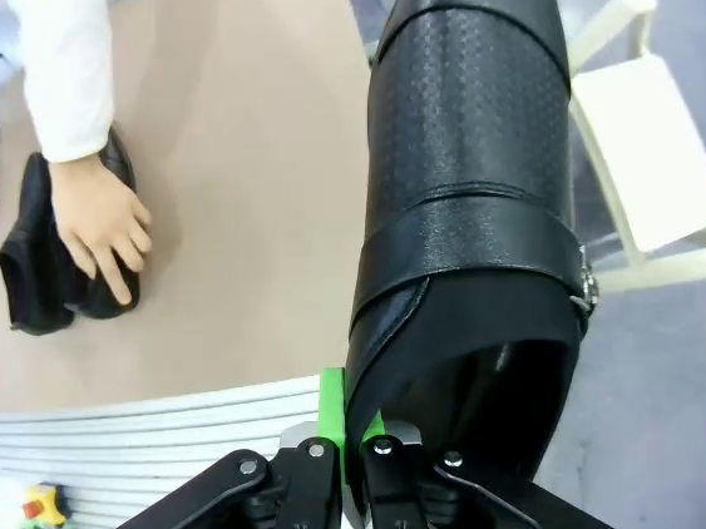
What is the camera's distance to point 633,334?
1.239 metres

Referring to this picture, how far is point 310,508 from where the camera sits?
8.4 centimetres

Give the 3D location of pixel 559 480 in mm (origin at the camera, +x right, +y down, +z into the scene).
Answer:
(683, 706, 1276)

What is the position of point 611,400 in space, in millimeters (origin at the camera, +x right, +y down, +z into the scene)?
(826, 430, 1250)

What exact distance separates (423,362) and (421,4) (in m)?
0.115

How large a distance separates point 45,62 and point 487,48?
0.436 m

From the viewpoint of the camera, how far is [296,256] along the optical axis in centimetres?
50.6

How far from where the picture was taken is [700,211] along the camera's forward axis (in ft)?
1.963

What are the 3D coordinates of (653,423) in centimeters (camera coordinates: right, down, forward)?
(100.0, 52.0, 121.5)

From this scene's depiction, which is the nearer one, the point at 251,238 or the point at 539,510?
the point at 539,510

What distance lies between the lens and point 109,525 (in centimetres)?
73.5

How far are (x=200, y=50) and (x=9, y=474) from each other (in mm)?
1047

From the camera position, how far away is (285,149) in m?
0.507

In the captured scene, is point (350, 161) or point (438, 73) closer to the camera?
point (438, 73)

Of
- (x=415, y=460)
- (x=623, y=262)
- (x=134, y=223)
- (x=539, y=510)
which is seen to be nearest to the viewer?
(x=539, y=510)

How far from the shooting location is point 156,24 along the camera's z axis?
54.2 cm

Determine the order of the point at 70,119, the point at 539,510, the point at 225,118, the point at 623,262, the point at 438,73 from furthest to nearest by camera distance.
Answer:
the point at 623,262, the point at 225,118, the point at 70,119, the point at 438,73, the point at 539,510

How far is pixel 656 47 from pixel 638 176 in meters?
0.995

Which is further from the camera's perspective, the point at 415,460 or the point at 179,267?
the point at 179,267

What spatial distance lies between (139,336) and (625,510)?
1.600 m

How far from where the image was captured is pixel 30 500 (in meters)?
0.694

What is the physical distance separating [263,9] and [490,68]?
19.35 inches

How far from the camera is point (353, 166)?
1.619ft
